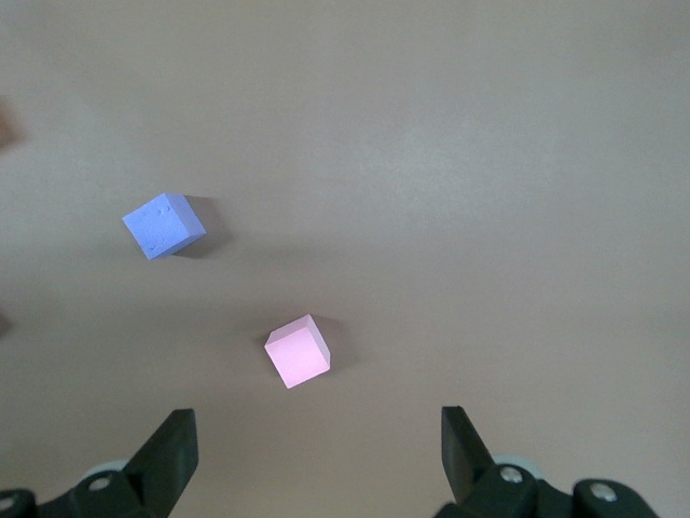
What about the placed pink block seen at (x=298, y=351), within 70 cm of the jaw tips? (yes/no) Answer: yes
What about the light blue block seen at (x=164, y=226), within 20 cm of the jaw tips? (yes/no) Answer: no
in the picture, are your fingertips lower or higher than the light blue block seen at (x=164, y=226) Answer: lower
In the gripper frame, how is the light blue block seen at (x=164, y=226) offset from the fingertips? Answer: left 20.2 cm, up 6.2 cm, forward 33.8 cm
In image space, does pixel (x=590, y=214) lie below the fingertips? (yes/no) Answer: no
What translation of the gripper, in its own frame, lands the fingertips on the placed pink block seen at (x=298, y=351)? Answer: left 4.7 cm, down 9.0 cm, forward 33.9 cm
